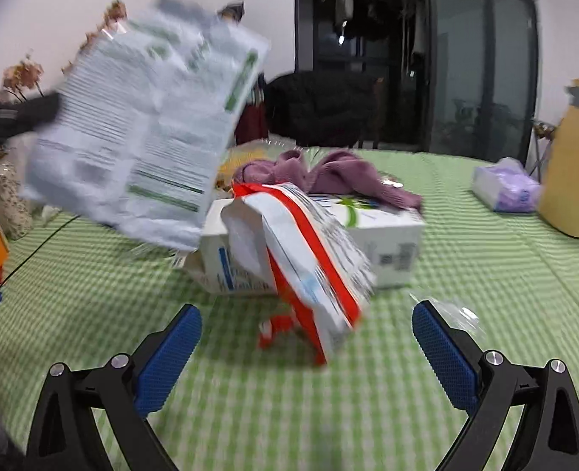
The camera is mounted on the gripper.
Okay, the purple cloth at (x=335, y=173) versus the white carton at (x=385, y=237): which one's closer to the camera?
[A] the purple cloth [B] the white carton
[B] the white carton

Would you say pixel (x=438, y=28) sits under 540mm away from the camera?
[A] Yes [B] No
[B] No

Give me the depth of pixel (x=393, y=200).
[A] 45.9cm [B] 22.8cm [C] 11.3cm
[B] 22.8cm

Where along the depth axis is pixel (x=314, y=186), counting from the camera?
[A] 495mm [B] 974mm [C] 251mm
[C] 251mm

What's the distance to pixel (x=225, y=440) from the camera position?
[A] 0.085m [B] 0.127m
[B] 0.127m

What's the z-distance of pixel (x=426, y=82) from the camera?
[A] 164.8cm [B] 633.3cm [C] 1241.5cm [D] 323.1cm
[A] 164.8cm

